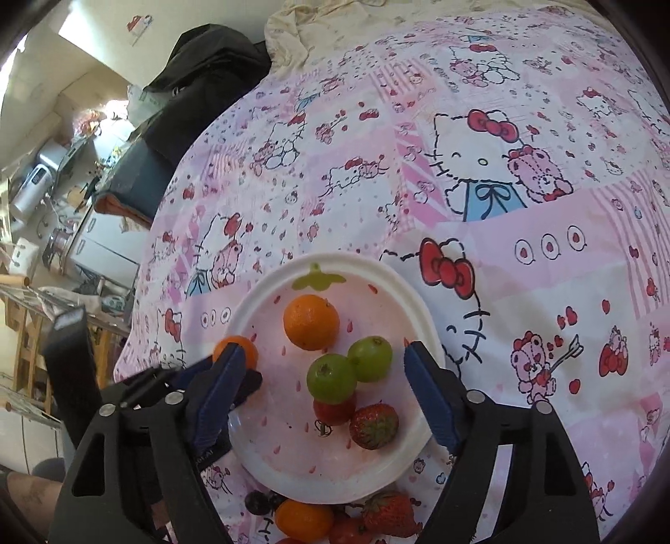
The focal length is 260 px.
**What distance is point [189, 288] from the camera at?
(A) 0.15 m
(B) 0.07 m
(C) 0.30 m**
C

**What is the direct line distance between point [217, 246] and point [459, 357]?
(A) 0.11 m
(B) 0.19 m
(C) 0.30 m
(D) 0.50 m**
C

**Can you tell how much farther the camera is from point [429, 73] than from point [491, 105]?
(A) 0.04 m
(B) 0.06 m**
B

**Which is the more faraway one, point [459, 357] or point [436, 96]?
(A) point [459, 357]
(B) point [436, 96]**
B

